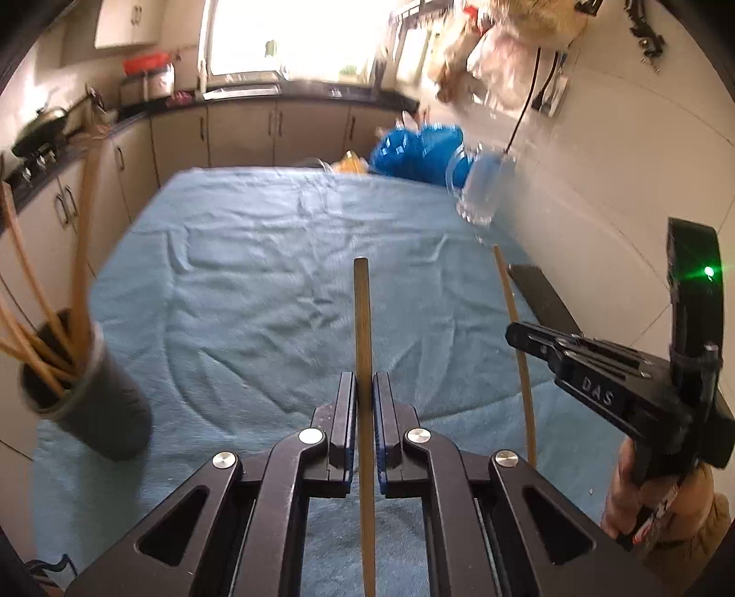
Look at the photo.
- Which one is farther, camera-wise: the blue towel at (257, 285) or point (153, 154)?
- point (153, 154)
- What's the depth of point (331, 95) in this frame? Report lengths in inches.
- 43.8 inches
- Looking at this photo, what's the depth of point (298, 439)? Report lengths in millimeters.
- 77 millimeters
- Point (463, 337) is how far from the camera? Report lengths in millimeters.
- 304 millimeters
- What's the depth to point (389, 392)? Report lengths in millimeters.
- 105 millimeters
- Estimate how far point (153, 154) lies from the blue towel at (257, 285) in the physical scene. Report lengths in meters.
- 1.532 meters
